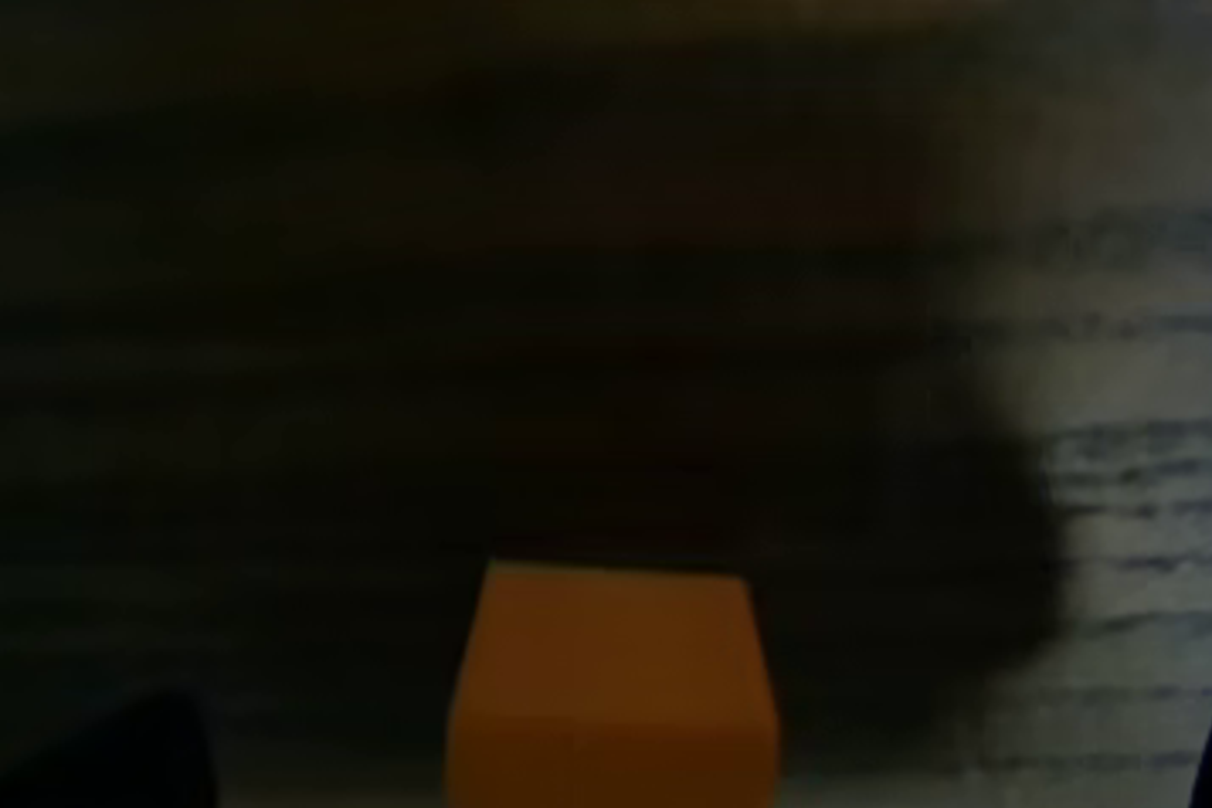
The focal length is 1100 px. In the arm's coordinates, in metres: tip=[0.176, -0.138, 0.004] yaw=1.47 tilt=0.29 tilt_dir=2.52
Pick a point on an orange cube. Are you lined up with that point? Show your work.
Orange cube: pixel (612, 758)
Spot straight below the gripper: (691, 766)
Offset right in the image ≈ -0.007 m
Offset up in the image ≈ 0.007 m
Image right, in the arm's axes = (cos(yaw), sin(yaw)) = (cos(1.47), sin(1.47)) = (0.101, 0.995)
Image up, in the arm's axes = (-sin(yaw), cos(yaw)) = (-0.995, 0.101)
Move = offset right × image right + offset up × image up = -0.007 × (0.101, 0.995) + 0.007 × (-0.995, 0.101) = (-0.008, -0.006) m
New position = tip + move = (0.176, -0.138) + (-0.008, -0.006) = (0.168, -0.144) m
Length of the move = √((-0.008)² + (-0.006)²) = 0.010 m
Lined up (within 0.02 m)? 0.010 < 0.02, so yes
